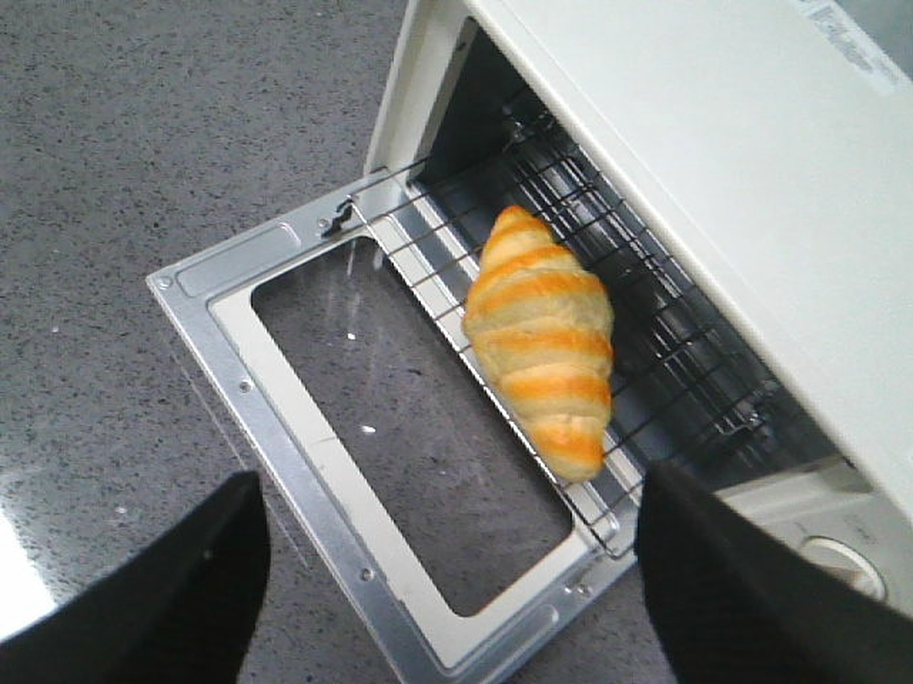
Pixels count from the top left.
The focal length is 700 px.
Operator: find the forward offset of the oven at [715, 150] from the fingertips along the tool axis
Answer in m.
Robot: about 0.223m
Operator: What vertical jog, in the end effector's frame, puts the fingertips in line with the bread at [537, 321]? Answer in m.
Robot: 0.050m down
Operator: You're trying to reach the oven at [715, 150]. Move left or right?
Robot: right
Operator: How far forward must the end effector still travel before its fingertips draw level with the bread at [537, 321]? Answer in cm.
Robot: about 23.1cm
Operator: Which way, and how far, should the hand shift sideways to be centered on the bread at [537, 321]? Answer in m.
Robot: 0.041m to the right
